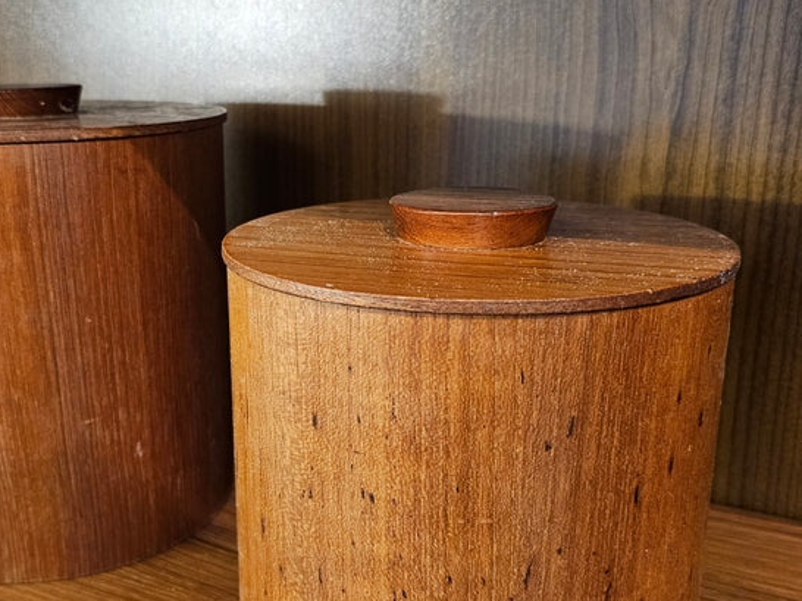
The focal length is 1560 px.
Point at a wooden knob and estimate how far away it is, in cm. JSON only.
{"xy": [472, 218], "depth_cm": 50.3}
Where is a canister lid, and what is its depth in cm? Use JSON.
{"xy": [482, 265], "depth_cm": 48.5}
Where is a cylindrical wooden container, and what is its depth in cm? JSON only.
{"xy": [475, 472], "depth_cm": 46.6}
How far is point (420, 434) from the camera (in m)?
0.47
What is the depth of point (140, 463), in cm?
62.6
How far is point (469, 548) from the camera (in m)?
0.47
